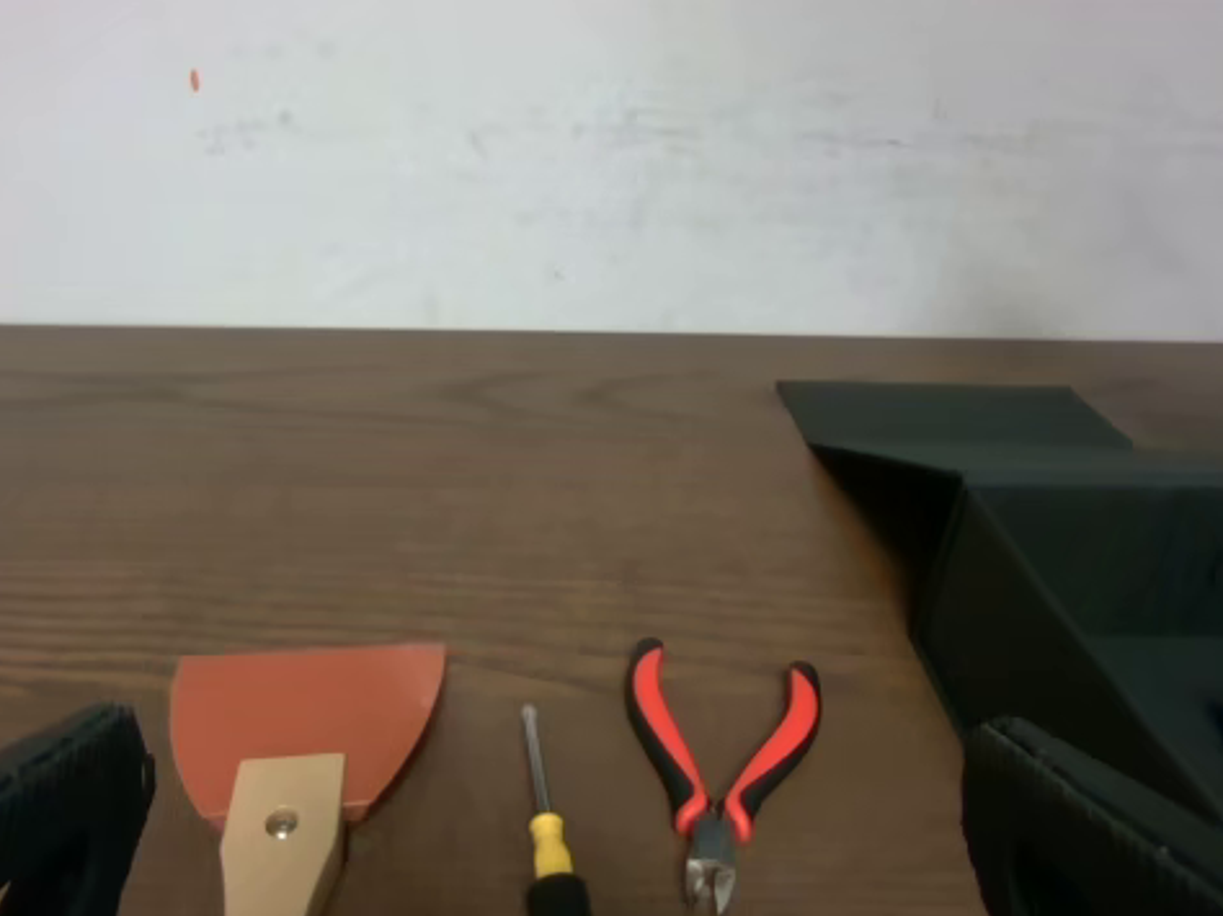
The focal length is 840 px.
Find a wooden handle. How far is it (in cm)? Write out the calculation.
Pixel: (282, 829)
Endpoints: (223, 836), (339, 840)
Span in the image = √((339 − 223)² + (840 − 836)²) = 116 px
Real span ≈ 3.5 cm
Depth = focal length × real span / span in the image = 840 × 3.5 / 116 = 25.3 cm
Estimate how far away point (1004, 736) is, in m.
0.09
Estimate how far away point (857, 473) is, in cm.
46.6
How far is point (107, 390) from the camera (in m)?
0.54
